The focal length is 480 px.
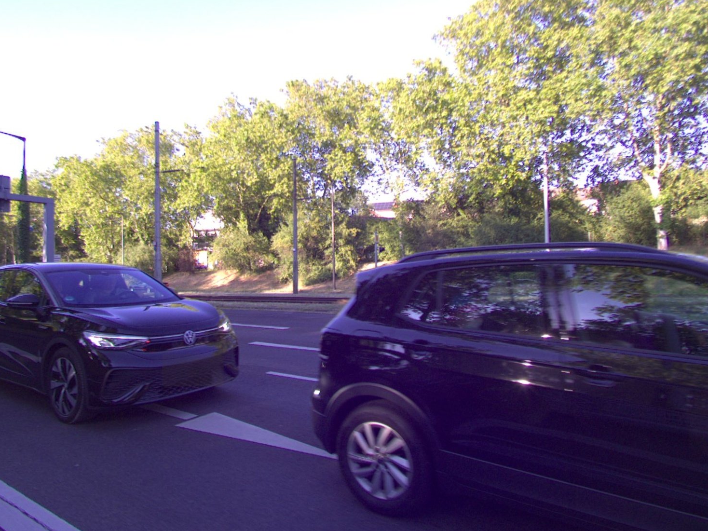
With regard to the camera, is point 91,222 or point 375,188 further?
point 91,222

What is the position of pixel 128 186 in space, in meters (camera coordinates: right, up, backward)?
(-27.56, 9.33, -57.48)

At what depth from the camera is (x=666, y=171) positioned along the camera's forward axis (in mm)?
35384

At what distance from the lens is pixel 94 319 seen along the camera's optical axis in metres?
4.99

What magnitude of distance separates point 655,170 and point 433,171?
17.4 meters

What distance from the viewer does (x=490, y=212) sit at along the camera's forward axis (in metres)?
48.4

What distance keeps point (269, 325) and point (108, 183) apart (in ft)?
188

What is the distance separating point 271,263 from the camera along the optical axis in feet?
163

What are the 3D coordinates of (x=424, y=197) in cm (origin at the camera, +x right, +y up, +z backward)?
(597, 564, -4175)

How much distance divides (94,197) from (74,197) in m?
10.6

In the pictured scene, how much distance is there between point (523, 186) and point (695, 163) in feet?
38.0

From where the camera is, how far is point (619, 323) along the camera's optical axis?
11.3 ft

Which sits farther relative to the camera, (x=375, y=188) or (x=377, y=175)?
(x=375, y=188)

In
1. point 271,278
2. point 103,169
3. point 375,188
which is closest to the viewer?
point 375,188

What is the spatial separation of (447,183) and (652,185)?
16765 millimetres

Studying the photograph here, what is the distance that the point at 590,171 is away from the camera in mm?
40209

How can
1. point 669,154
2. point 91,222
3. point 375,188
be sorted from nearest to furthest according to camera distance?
1. point 669,154
2. point 375,188
3. point 91,222

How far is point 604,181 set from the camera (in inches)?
1844

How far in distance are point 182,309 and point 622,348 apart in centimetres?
491

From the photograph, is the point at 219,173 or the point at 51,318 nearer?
the point at 51,318

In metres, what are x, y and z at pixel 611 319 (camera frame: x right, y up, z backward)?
(1.78, -0.36, -3.44)

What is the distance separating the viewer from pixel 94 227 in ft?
230

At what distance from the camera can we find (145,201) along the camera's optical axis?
56.6 m
